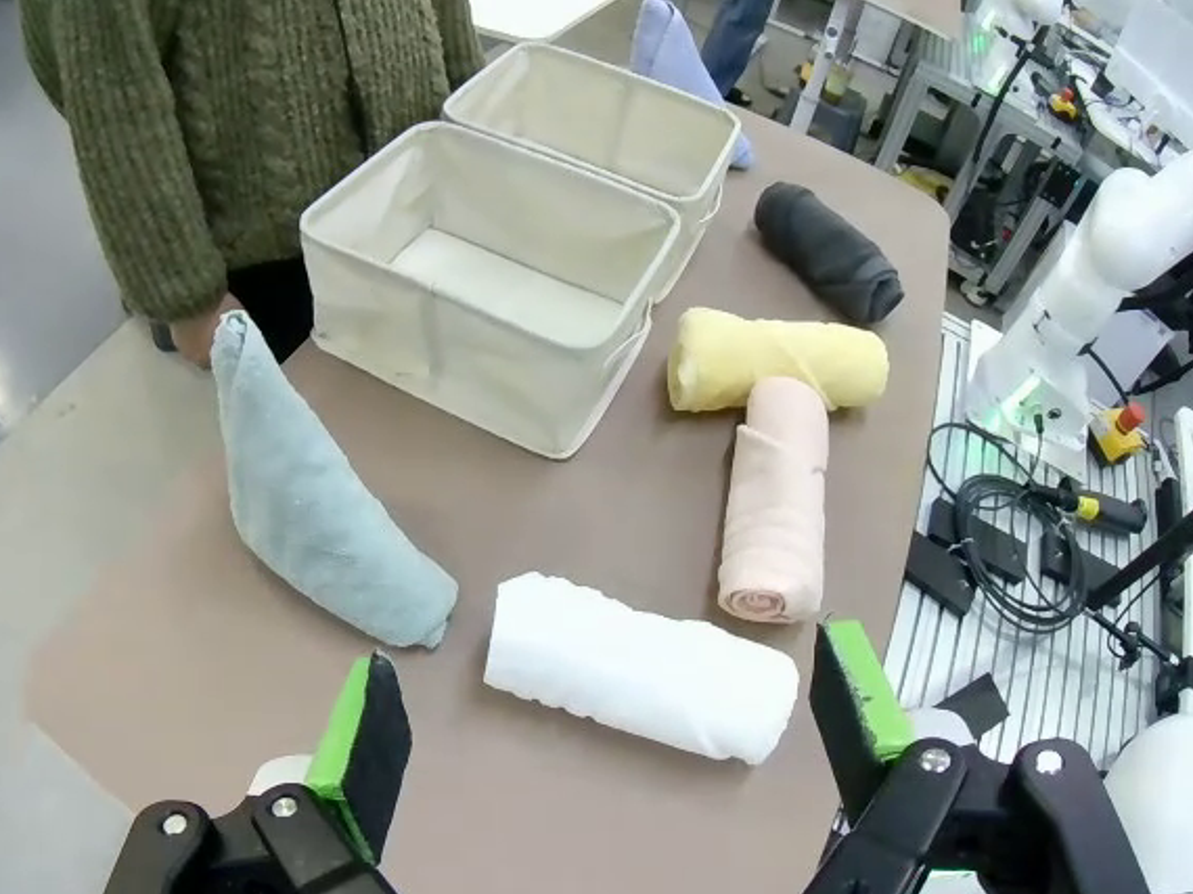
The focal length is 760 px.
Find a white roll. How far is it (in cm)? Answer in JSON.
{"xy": [704, 691], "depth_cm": 47.5}
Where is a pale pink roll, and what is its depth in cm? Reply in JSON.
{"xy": [777, 478], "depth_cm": 57.8}
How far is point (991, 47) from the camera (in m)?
2.067
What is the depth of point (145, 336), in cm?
182.2
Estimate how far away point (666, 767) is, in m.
0.509
